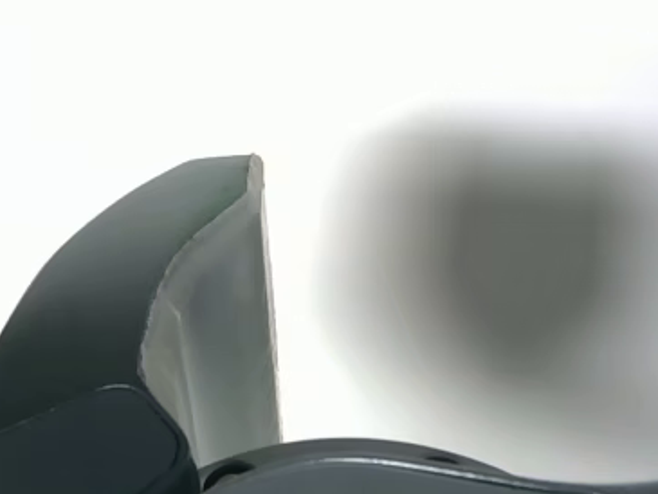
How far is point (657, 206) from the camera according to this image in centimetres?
25.3

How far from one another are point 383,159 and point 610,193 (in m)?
0.080

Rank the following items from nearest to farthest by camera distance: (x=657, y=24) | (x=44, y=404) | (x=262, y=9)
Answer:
(x=44, y=404) < (x=657, y=24) < (x=262, y=9)

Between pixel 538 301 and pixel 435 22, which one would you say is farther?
pixel 538 301

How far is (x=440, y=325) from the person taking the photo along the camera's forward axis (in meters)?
0.285

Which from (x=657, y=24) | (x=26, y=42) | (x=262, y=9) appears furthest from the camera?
(x=26, y=42)

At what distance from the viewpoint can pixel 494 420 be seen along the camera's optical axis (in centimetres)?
29.4

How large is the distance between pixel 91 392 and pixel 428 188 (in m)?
0.209

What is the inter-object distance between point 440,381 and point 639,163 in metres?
0.111

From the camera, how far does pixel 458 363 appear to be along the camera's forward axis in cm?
28.9

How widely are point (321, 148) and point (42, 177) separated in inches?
5.05

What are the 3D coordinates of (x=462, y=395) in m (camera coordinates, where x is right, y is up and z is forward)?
(0.053, -0.060, 0.294)

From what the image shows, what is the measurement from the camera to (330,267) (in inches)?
11.28

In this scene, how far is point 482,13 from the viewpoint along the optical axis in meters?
0.243

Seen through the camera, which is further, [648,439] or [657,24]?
[648,439]

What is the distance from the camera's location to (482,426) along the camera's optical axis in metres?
0.296

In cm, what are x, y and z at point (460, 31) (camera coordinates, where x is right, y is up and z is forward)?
(4.5, 7.4, 24.7)

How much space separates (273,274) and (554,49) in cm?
13.6

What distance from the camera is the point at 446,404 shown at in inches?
11.67

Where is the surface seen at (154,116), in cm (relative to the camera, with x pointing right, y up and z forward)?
(-7.1, 5.3, 28.1)

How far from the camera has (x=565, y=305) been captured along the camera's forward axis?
0.892 ft

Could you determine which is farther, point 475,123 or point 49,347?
point 475,123
